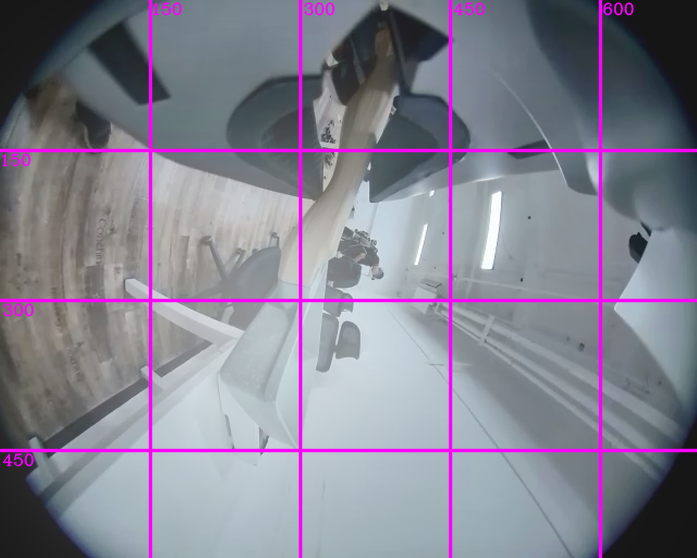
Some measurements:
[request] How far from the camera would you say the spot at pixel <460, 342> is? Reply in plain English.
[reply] About 2.59 m.
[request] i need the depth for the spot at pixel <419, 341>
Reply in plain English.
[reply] Depth: 2.33 m.
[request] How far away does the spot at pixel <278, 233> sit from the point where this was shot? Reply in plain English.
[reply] Maybe 2.04 m.
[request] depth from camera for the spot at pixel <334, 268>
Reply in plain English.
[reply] Depth: 2.48 m.
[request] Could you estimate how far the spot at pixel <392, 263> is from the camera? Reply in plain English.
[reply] The depth is 5.43 m.
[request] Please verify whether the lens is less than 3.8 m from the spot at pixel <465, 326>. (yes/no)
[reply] Yes.
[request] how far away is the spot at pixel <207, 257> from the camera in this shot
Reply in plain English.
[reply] It's about 0.95 m away.
